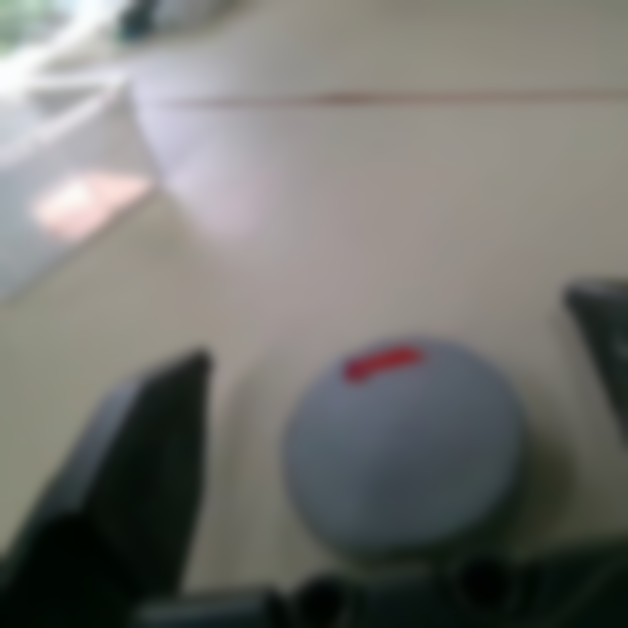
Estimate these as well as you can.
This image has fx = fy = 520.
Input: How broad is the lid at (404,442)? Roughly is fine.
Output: about 4 centimetres
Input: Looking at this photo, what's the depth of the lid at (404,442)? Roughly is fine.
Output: about 9 centimetres
